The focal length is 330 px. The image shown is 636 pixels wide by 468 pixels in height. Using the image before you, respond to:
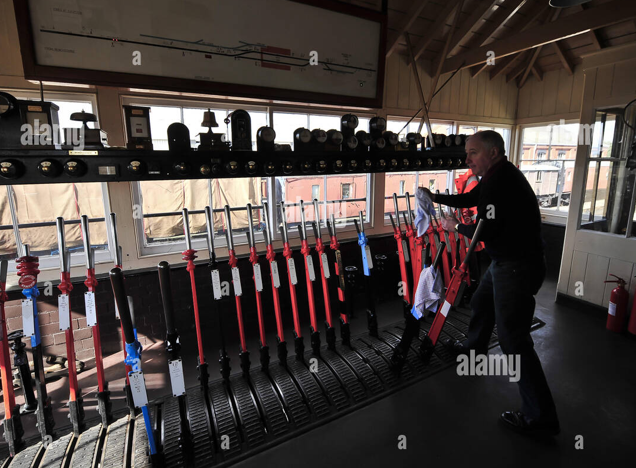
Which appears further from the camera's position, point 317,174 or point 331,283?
point 331,283

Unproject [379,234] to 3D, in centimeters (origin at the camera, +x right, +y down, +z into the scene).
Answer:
(92, 2, 502)

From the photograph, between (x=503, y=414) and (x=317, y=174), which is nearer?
(x=503, y=414)

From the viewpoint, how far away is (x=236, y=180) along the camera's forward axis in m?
4.07

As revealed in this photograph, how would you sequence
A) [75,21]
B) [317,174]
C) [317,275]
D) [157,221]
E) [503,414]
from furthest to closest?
[317,275]
[157,221]
[317,174]
[503,414]
[75,21]

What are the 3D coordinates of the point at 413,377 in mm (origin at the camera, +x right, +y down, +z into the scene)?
(828, 1255, 2885)

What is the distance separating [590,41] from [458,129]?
6.57 ft

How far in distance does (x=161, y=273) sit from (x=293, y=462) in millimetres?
1447

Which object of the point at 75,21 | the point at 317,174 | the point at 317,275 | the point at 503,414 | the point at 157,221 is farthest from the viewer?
the point at 317,275

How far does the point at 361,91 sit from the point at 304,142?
0.71 metres

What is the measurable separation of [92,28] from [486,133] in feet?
8.84

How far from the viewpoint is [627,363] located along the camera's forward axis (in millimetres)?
3221

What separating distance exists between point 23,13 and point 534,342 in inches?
198

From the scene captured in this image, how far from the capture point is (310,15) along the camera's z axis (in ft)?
8.75

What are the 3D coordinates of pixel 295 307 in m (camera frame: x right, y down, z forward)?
(-0.21, 0.66, 2.96)

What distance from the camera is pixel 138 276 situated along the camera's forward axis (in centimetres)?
345

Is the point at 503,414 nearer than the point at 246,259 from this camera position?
Yes

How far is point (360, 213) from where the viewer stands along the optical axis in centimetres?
340

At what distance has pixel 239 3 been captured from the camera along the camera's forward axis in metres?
2.38

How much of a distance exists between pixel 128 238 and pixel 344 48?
2759 mm

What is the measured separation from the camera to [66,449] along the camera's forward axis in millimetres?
2034

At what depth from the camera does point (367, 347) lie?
3.17 metres

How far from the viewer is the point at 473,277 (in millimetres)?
4797
